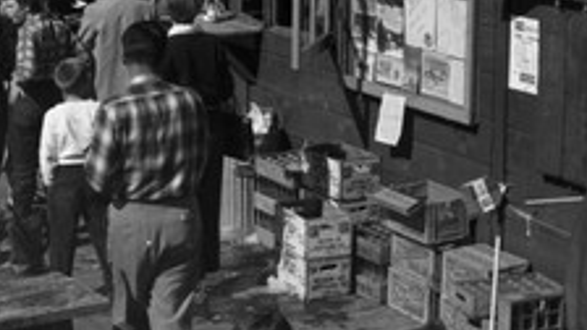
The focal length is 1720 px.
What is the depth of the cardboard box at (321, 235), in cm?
935.2
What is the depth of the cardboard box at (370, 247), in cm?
928.9
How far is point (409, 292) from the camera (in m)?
8.945
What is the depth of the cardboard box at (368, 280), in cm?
931.2
